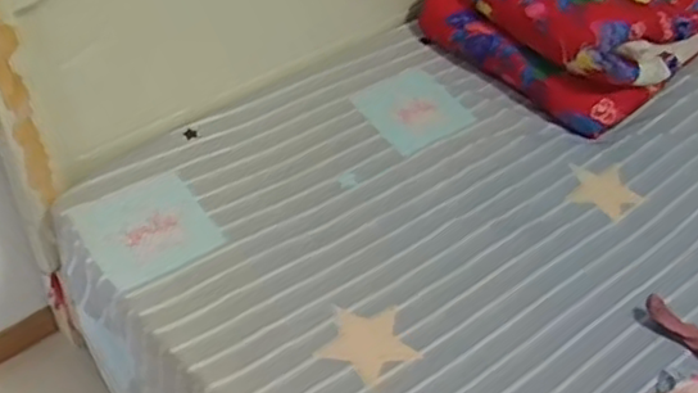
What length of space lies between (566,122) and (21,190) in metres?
1.061

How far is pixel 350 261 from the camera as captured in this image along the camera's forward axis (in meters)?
1.553

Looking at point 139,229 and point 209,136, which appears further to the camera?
point 209,136

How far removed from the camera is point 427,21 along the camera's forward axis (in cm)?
184.8

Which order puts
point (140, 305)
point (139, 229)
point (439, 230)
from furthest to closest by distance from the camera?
point (439, 230)
point (139, 229)
point (140, 305)

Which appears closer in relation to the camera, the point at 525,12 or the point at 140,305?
the point at 140,305

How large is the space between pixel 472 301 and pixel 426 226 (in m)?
0.202

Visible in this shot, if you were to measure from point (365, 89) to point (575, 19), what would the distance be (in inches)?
18.29

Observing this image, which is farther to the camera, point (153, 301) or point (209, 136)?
point (209, 136)

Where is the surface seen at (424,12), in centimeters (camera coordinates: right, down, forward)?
(17.3, -42.1, 184.4)

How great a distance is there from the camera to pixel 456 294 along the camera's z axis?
1455 millimetres

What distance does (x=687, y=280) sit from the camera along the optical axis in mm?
1477

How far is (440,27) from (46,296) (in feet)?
3.353

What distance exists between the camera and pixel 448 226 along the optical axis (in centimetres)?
158.7

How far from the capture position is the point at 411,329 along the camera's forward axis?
54.07 inches

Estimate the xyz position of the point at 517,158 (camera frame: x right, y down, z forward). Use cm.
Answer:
(34.3, -7.7, 162.5)

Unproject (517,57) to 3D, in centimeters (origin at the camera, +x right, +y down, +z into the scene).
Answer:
(35.9, -29.5, 169.7)

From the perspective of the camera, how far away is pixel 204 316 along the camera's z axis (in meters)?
1.272

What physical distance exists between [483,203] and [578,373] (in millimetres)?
419

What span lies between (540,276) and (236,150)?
0.636 meters

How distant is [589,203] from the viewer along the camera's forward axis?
5.194ft

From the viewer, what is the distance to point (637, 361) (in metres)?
1.304

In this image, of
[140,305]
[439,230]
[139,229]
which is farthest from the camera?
[439,230]
